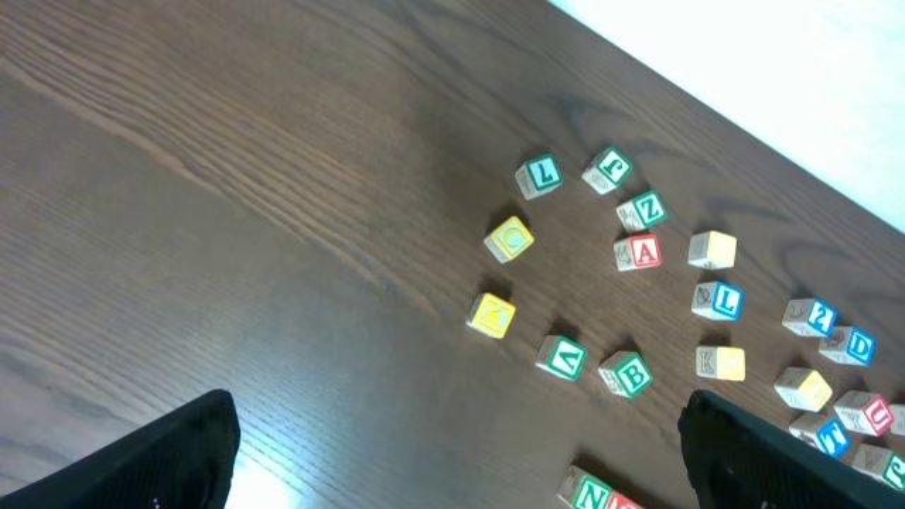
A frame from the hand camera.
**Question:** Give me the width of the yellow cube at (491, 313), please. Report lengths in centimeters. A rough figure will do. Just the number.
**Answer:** 4

